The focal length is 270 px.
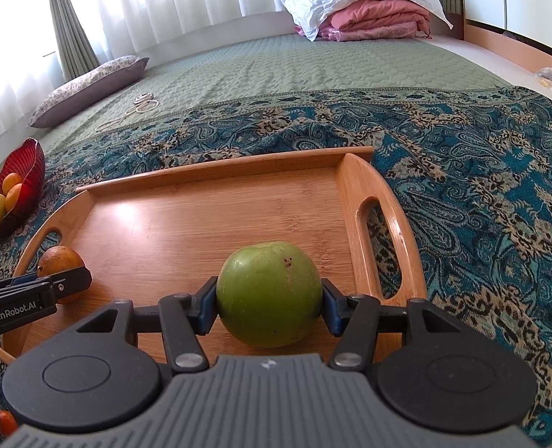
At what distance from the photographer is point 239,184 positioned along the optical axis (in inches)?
10.69

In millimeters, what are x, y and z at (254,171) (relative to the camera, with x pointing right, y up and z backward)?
(-22, 54, -277)

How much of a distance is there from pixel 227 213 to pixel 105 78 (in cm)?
121.0

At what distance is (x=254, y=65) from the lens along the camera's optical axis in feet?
2.414

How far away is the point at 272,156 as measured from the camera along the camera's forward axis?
0.271 m

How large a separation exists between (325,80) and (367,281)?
49.3 centimetres

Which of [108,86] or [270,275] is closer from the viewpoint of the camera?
[270,275]

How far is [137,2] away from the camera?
101.0 centimetres

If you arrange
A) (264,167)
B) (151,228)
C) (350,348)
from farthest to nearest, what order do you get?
(264,167) → (151,228) → (350,348)

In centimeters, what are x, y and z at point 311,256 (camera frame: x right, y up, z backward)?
(2.6, -2.4, -19.7)

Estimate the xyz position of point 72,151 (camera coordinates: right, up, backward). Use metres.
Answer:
(-0.480, 0.168, -0.496)

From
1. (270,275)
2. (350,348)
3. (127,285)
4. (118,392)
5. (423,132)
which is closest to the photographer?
(118,392)

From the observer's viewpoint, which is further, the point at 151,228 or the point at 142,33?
the point at 142,33

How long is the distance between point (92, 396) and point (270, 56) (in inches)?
39.44

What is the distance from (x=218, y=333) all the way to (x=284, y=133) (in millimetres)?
257

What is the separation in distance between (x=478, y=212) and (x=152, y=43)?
5.647 ft

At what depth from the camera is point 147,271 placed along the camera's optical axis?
0.210m

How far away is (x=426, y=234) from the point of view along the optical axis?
0.195 meters

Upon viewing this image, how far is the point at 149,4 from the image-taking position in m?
1.039

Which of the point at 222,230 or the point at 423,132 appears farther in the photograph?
the point at 423,132

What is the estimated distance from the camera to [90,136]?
0.558m

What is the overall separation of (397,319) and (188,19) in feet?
5.457

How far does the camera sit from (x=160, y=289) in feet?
0.640
